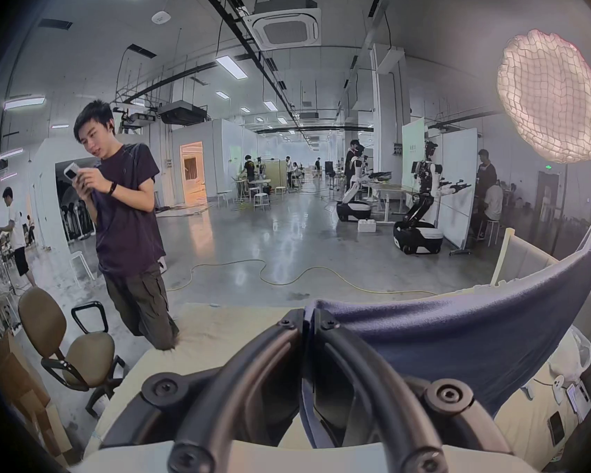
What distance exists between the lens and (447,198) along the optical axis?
2552 millimetres

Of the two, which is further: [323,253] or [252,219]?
[252,219]

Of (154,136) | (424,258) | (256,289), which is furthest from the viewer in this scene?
(154,136)

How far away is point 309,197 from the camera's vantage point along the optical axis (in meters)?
6.118

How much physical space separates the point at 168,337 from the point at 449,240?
139.74 inches

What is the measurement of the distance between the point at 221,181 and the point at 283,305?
5706 millimetres

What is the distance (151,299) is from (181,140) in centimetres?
727.3

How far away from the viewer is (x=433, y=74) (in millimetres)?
3822

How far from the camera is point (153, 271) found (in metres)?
0.759

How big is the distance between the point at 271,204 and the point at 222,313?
4981 mm

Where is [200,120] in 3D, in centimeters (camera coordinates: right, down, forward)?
(-335.6, -391.4, 557.7)

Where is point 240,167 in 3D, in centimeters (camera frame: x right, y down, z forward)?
(-208.0, -254.6, 689.5)

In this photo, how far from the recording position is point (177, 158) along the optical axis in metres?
6.049

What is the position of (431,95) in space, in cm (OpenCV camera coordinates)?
(453.4, -477.8, 443.7)

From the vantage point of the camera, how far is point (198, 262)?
2522 millimetres

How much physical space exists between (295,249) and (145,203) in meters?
2.227

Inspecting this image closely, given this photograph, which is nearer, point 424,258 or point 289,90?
point 424,258

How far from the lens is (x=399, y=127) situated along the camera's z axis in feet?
14.810

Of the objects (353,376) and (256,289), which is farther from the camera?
(256,289)

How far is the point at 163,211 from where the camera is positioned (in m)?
5.874

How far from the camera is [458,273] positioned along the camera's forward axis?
5.853 ft

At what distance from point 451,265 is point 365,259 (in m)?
1.146

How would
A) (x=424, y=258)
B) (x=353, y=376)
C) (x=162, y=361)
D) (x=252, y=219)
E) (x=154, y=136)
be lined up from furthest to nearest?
1. (x=154, y=136)
2. (x=252, y=219)
3. (x=424, y=258)
4. (x=162, y=361)
5. (x=353, y=376)
